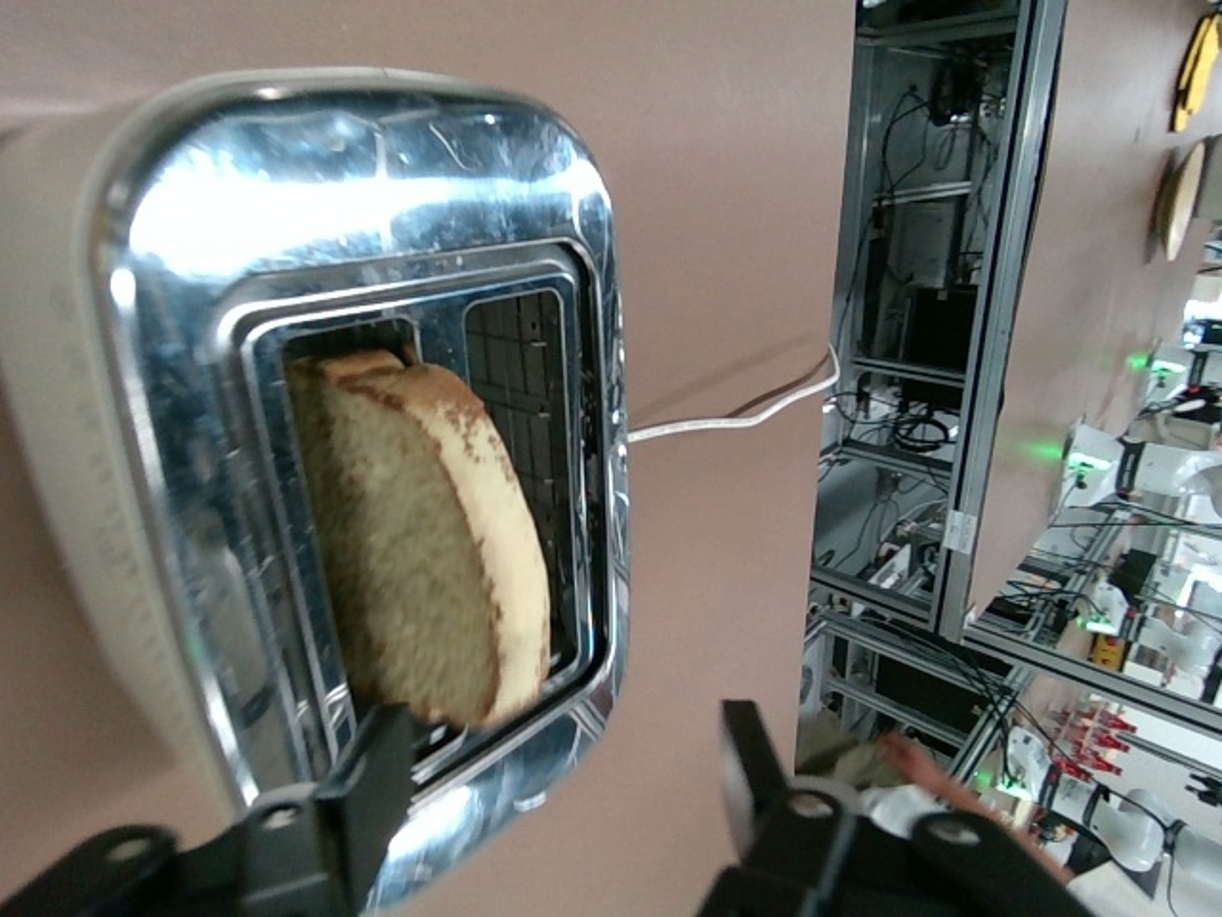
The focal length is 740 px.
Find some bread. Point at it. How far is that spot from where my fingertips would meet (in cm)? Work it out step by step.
Where the fingertips would meet: pixel (567, 730), depth ≈ 16.4 cm
Bread: pixel (424, 539), depth ≈ 18.3 cm
Forward = object depth − fingertip depth = 18.3 − 16.4 = 1.9 cm
Right of the fingertips ≈ -3.6 cm
Down from the fingertips ≈ -4.0 cm
Distance = √(forward² + right² + down²) = √(1.9² + (-3.6)² + (-4.0)²) = 5.7 cm
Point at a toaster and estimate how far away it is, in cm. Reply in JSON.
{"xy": [182, 249], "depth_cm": 14.7}
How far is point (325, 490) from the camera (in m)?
0.200
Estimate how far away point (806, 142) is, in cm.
62.9
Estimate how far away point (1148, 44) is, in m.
1.397
